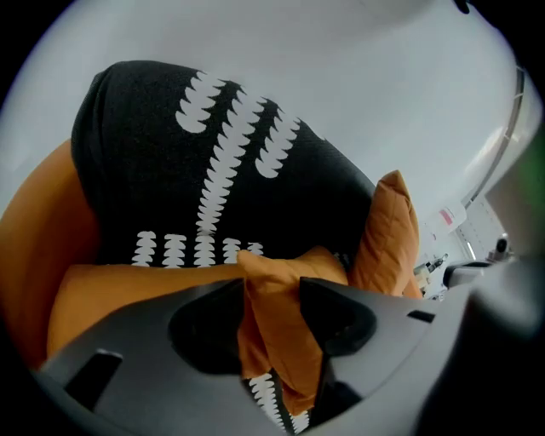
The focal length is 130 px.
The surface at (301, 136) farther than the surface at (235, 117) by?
1.7 in.
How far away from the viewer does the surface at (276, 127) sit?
6.1 in.
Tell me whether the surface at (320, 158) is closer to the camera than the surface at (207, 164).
No.
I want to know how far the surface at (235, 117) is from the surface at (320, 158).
5.9 in.
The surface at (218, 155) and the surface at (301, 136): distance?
4.9 in.
